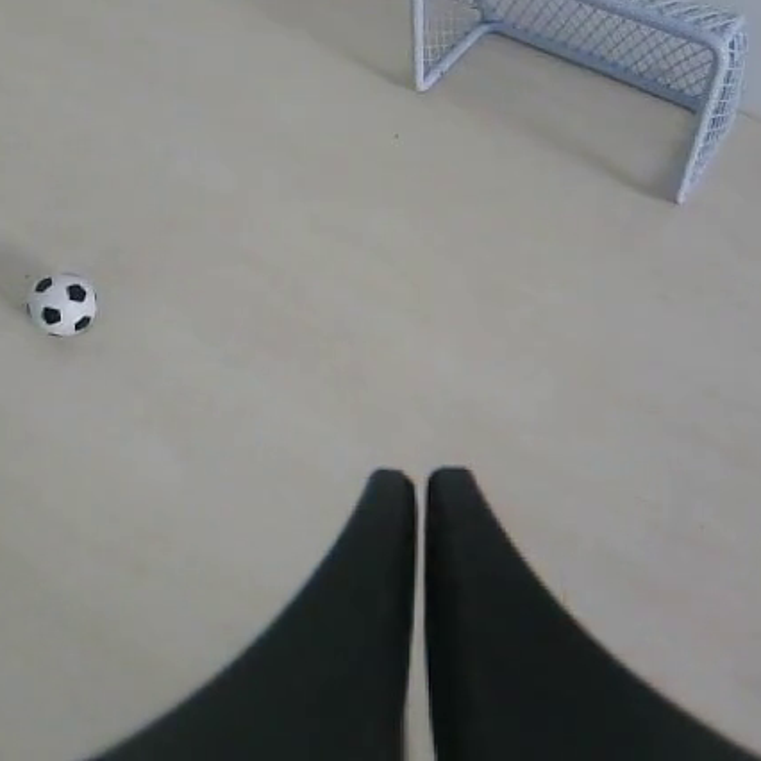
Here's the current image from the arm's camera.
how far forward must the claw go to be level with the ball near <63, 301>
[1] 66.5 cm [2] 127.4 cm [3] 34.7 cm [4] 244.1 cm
[3]
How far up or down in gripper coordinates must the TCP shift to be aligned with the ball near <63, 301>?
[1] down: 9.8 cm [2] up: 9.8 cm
[1]
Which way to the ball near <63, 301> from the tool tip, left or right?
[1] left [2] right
[1]
